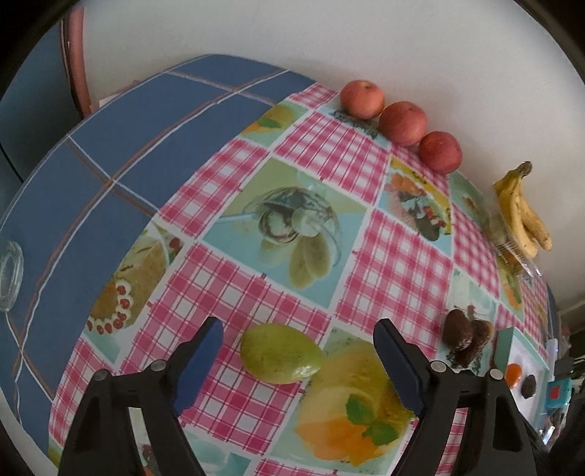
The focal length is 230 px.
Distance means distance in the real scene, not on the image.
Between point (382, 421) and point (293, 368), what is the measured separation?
0.110 meters

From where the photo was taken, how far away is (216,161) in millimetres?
203

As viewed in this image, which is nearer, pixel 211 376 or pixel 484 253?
pixel 211 376

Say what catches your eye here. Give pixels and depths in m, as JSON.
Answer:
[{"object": "green fruit", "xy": [281, 353], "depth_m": 0.120}]

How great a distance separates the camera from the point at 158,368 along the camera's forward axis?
6.5 cm

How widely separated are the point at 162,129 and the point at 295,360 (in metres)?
0.285

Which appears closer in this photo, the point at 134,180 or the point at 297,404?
the point at 297,404

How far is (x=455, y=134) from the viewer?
11.75 inches

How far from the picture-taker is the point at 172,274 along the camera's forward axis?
15.3cm

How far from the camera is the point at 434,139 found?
0.269 metres

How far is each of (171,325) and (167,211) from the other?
9.8 centimetres

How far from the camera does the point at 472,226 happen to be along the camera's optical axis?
278 millimetres

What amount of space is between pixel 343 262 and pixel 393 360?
0.379 feet

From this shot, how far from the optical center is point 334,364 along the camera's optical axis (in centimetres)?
15.7

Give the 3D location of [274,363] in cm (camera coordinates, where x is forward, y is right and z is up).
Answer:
(11.7, -1.2, -6.0)

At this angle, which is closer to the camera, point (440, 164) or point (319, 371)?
point (319, 371)

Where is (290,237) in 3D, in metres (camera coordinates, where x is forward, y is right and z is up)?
(0.190, -0.005, 0.017)

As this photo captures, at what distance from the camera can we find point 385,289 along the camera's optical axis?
193mm
